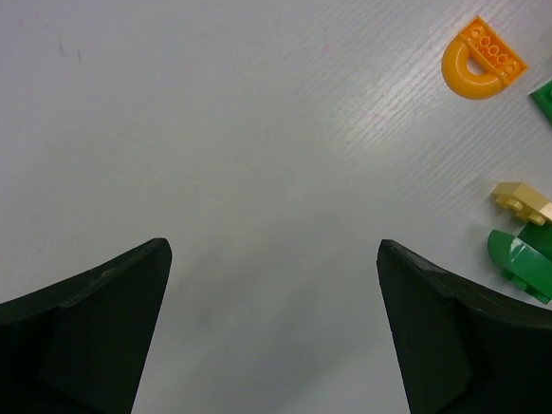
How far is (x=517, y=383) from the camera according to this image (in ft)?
0.20

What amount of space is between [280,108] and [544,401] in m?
0.24

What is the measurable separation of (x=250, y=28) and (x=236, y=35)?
1.2cm

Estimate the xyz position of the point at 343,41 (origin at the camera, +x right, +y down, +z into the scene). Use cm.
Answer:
(4.8, -11.6, 25.7)

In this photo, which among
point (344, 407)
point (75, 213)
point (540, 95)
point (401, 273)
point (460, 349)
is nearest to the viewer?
point (460, 349)

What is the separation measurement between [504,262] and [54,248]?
336mm

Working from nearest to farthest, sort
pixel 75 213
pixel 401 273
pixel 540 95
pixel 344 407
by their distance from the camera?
pixel 401 273 → pixel 540 95 → pixel 344 407 → pixel 75 213

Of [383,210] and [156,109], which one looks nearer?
[383,210]

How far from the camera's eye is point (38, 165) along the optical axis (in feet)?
1.00

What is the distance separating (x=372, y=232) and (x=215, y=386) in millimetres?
172

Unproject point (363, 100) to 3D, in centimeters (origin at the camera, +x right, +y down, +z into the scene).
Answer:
(6.2, -7.5, 25.8)

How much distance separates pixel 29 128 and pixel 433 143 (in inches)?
12.35

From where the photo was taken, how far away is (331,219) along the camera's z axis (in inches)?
10.54

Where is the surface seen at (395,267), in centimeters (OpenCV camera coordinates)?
(4.1, 2.0, 12.4)

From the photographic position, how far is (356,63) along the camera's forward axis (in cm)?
25.7

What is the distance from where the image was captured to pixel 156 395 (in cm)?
30.1

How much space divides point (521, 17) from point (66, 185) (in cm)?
35.3

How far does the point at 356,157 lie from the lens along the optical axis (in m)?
0.26

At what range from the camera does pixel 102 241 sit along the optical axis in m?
0.30

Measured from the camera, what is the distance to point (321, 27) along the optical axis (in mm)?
259

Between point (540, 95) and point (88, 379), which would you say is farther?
point (540, 95)

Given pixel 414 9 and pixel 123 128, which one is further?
pixel 123 128

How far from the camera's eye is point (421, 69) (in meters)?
0.25
